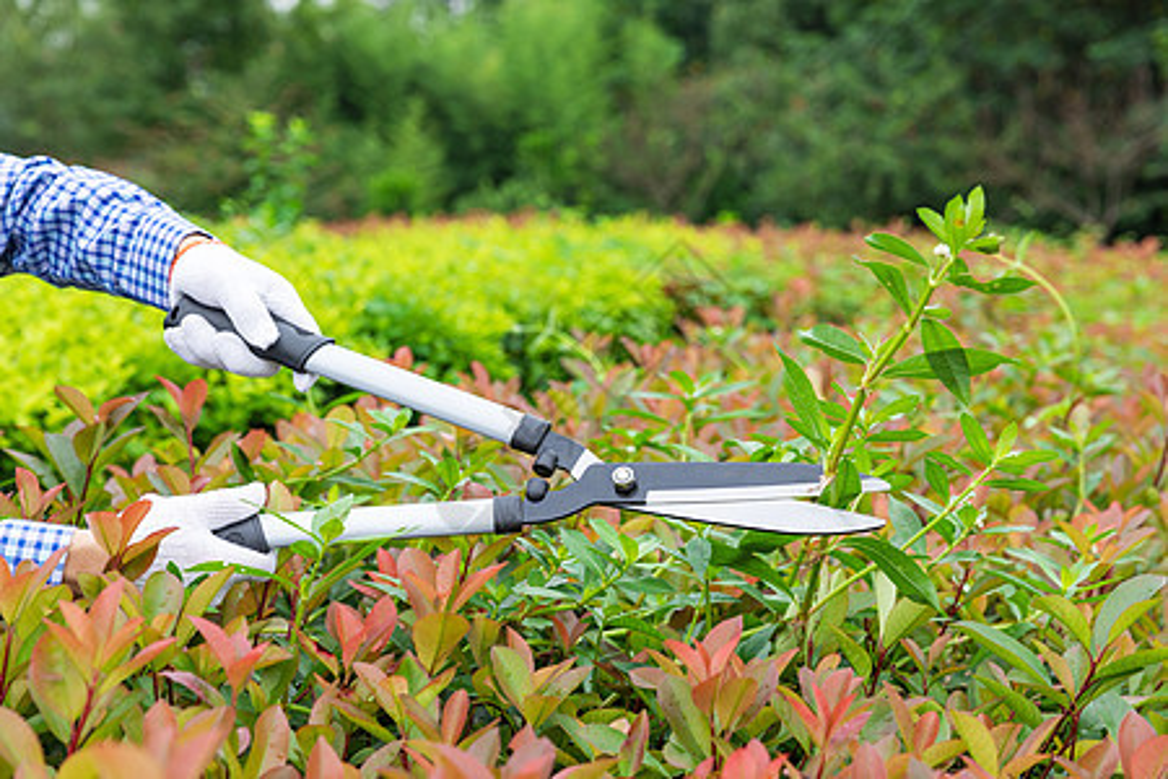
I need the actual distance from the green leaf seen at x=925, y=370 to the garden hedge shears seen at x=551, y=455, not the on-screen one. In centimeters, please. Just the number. 29.8
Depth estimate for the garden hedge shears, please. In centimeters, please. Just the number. 123.9
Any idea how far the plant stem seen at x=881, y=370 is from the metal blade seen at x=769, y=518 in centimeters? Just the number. 13.9
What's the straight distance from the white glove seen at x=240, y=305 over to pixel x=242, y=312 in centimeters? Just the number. 0.7
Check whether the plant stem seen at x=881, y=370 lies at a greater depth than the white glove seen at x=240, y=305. no
